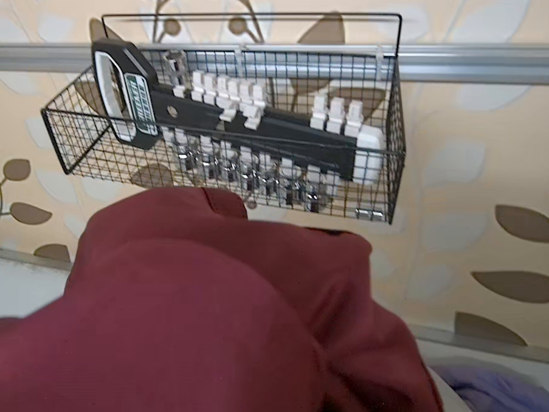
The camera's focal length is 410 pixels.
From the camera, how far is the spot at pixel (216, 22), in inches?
19.0 inches
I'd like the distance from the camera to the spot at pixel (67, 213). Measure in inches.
29.6 inches
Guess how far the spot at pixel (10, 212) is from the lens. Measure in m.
0.784 metres
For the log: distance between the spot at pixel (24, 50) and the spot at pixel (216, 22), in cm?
30.6 centimetres
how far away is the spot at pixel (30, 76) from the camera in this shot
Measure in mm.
580 millimetres
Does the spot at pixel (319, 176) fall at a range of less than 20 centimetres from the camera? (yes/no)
no
